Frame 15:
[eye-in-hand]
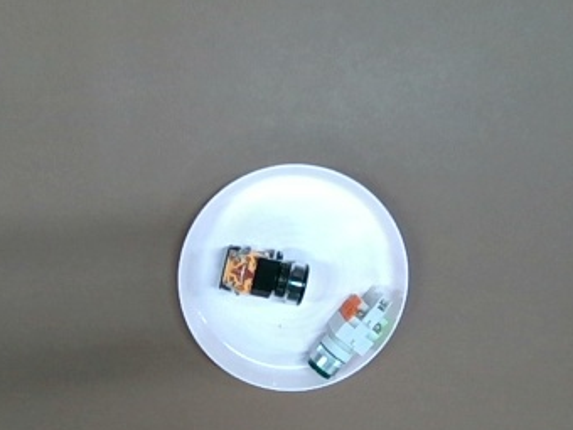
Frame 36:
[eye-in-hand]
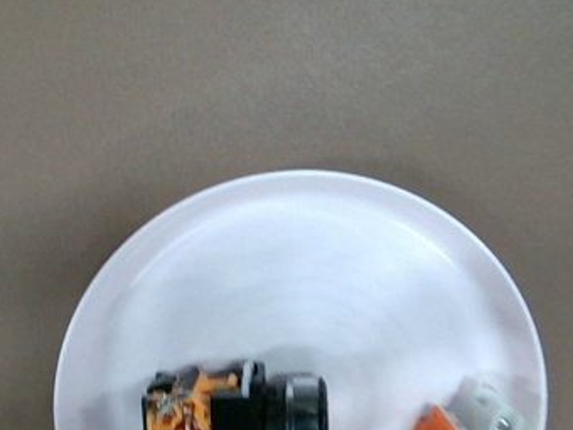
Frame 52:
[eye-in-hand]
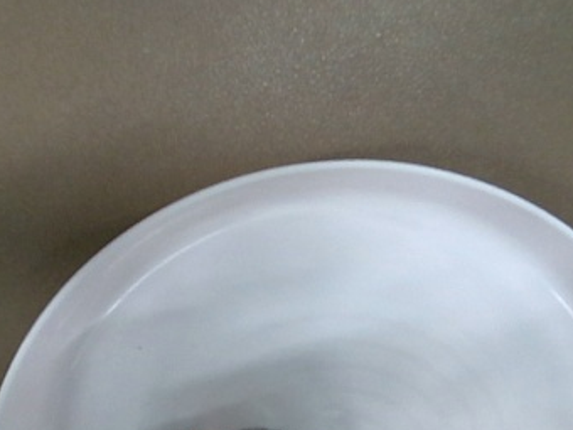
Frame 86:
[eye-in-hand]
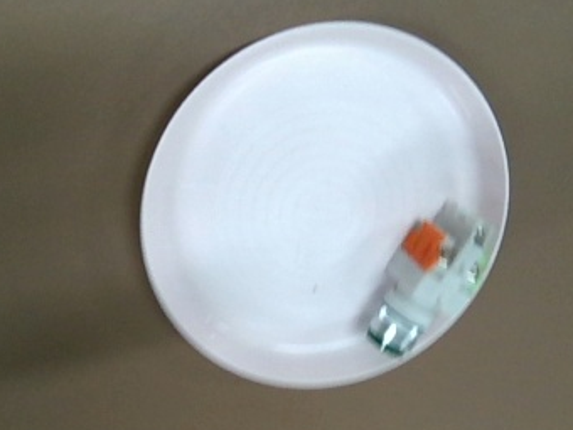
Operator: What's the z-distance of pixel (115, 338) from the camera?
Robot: around 336 mm
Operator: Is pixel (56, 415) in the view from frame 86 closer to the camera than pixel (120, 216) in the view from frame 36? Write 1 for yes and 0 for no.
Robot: 0
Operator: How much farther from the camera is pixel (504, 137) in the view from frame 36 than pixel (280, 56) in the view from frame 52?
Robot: 85 mm
